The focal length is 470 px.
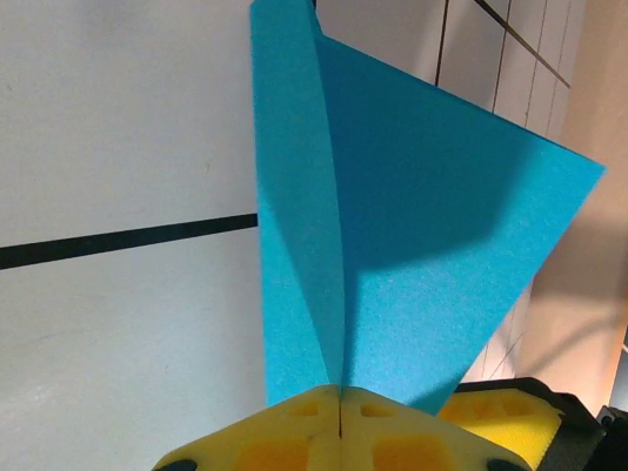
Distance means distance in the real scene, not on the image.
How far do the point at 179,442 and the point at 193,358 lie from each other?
2.4 centimetres

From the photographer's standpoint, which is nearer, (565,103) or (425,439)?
(425,439)

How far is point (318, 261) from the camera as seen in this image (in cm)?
11.3

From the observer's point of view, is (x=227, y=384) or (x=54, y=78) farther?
(x=227, y=384)

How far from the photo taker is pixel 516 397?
16.2 centimetres

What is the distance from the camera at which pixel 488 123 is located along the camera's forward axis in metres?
0.100

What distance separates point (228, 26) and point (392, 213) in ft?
0.194

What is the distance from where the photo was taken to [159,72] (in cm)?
9.9

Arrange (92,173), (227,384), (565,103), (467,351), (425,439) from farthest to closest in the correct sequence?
(565,103), (227,384), (467,351), (92,173), (425,439)

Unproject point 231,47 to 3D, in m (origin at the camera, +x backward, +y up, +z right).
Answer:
(-0.114, 0.046, -0.020)

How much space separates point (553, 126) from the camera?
18.94 inches

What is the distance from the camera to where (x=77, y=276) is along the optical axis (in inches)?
3.68

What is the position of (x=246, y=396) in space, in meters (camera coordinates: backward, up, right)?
(-0.145, -0.050, -0.021)

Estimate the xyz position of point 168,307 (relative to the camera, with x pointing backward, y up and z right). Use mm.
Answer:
(-113, -17, -35)

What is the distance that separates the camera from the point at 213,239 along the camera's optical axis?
0.121 m

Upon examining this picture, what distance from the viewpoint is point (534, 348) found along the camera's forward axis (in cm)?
64.4

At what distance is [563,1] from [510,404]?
39.9cm

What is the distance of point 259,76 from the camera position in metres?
0.118

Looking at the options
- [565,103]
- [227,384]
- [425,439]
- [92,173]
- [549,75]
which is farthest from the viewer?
[565,103]

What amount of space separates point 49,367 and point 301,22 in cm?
9.1

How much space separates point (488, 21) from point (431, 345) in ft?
0.717

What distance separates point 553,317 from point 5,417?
2.185ft

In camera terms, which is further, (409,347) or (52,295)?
(409,347)
